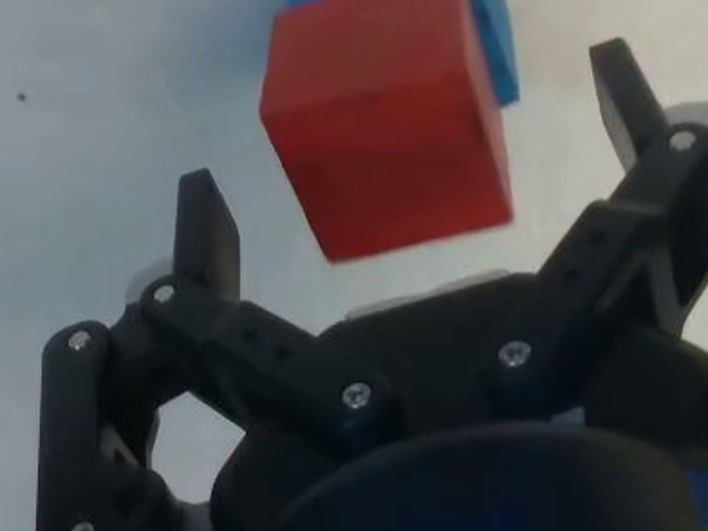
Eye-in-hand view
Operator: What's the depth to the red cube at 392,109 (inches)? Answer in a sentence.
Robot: I'd estimate 9.4 inches.
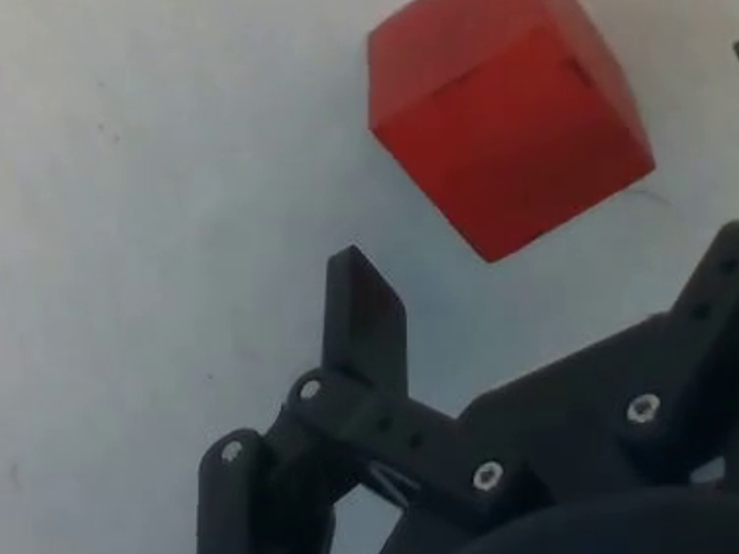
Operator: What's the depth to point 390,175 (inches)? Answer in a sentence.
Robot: I'd estimate 13.4 inches.
